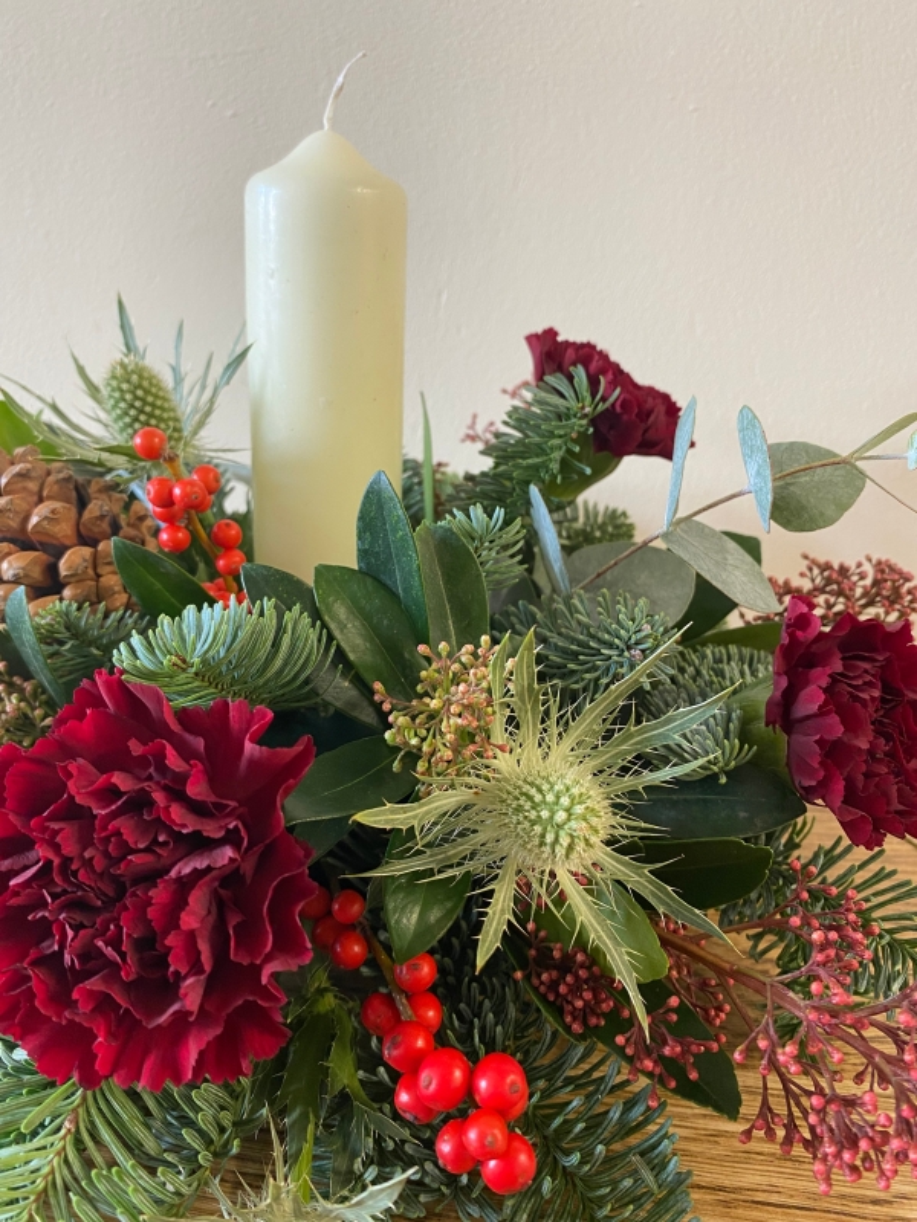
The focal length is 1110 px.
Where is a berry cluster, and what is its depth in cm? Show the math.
Position in the image: (453, 1083)
Opposite edges: (395, 967), (520, 1190)
Span in the image = √((520 − 395)² + (1190 − 967)²) = 256 px
Physical span ≈ 5.6 cm
Depth = focal length × physical span ÷ span in the image = 1110 × 5.6 ÷ 256 = 24.3 cm
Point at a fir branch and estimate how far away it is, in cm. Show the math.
Position in the image: (231, 656)
Opposite edges: (115, 656), (329, 656)
Span in the image = 329 − 115 = 214 px
Physical span ≈ 4.8 cm
Depth = focal length × physical span ÷ span in the image = 1110 × 4.8 ÷ 214 = 24.9 cm
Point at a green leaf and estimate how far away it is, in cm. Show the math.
Position in the image: (723, 805)
Opposite edges: (639, 813), (801, 799)
Span in the image = √((801 − 639)² + (813 − 799)²) = 163 px
Physical span ≈ 4.1 cm
Depth = focal length × physical span ÷ span in the image = 1110 × 4.1 ÷ 163 = 27.9 cm
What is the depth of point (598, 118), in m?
0.452
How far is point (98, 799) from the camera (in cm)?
22.6
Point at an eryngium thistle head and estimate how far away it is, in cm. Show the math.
Position in the image: (555, 813)
Opposite edges: (506, 639), (641, 1018)
Span in the image = √((641 − 506)² + (1018 − 639)²) = 402 px
Physical span ≈ 8.8 cm
Depth = focal length × physical span ÷ span in the image = 1110 × 8.8 ÷ 402 = 24.3 cm
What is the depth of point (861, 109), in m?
0.438
